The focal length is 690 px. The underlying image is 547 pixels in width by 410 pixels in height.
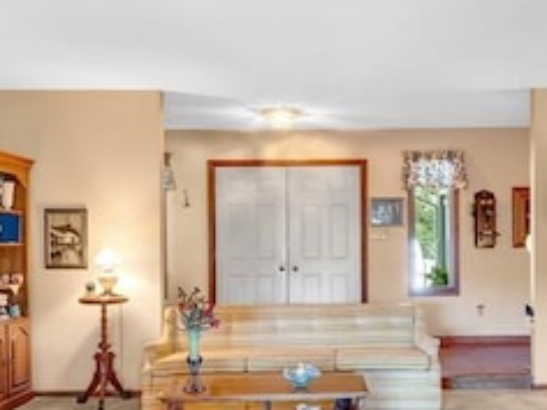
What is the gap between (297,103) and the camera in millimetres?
6476

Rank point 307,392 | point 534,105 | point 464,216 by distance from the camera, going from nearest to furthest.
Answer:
point 307,392 < point 534,105 < point 464,216

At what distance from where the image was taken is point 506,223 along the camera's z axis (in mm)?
7878

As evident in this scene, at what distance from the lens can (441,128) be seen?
7920 mm

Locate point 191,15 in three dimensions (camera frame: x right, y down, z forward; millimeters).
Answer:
(-450, -1079, 4113)

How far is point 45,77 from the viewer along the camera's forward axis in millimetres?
5655

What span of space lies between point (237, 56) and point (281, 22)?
31.5 inches

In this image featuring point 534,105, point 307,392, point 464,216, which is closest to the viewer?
point 307,392

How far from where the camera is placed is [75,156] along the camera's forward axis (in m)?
6.01

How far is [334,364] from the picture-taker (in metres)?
5.12

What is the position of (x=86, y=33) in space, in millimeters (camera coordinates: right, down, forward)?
(-1130, -1048, 4503)

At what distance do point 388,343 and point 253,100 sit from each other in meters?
2.48

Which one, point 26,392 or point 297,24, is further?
point 26,392

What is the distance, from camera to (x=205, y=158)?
812cm

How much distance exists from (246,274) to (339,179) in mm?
1544

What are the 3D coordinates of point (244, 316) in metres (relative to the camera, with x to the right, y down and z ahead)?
(-0.23, 0.99, 6.03)

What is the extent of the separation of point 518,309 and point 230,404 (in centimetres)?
472

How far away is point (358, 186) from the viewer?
7.98 meters

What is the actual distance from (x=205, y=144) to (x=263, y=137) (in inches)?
26.5

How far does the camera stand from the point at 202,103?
21.2 feet

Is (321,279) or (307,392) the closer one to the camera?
(307,392)

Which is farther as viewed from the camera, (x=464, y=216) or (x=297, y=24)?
(x=464, y=216)

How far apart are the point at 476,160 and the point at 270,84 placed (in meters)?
3.29
